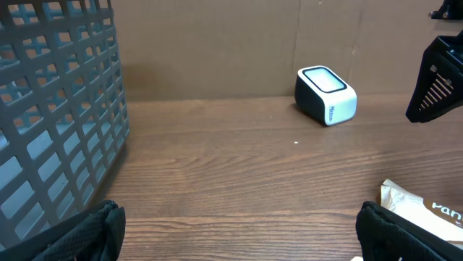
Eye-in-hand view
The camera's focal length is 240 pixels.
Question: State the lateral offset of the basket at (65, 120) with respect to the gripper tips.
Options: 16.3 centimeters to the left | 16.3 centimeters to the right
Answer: 16.3 centimeters to the left

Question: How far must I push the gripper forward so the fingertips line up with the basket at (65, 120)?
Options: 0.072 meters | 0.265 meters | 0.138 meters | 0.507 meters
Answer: 0.138 meters

